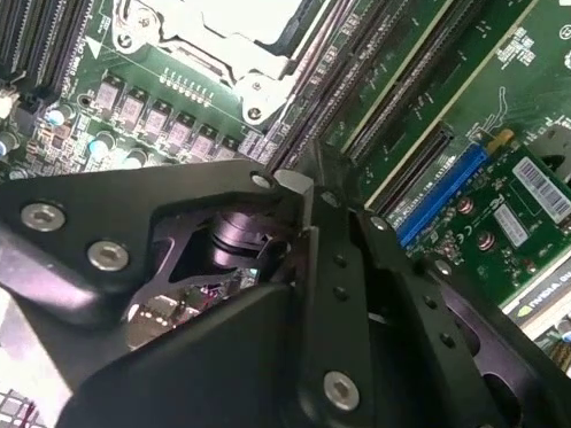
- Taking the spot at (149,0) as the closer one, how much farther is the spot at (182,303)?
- 0.070 m
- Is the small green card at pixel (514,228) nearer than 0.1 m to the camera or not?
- No
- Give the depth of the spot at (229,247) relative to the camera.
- 0.113 m
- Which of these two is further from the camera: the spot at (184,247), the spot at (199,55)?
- The spot at (199,55)
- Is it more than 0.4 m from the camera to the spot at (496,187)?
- No
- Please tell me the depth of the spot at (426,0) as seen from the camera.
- 0.153 m
